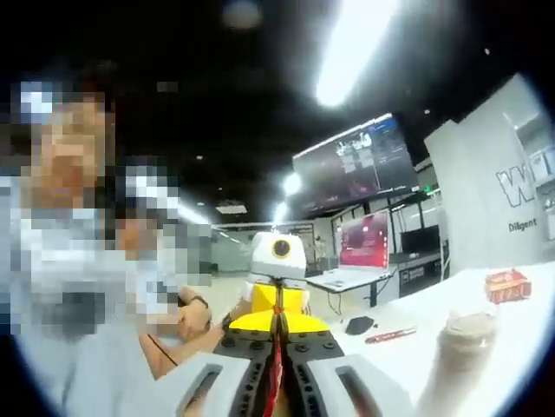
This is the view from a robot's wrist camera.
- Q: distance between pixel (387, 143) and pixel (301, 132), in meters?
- They're about 2.144 meters apart.
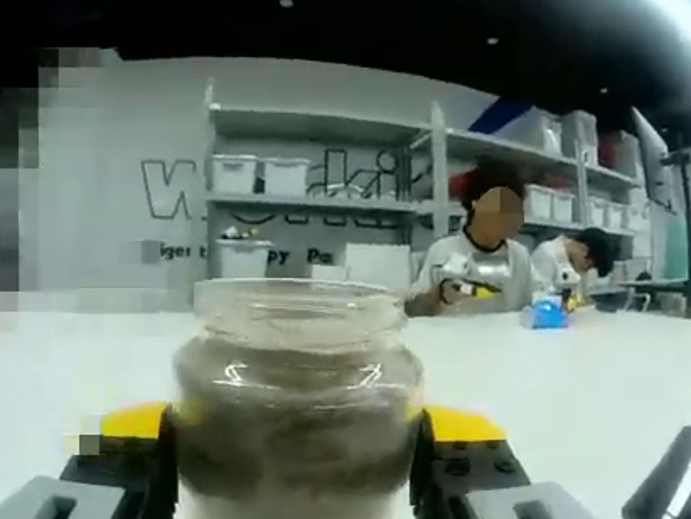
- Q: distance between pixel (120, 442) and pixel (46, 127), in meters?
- They're about 3.150 meters apart.
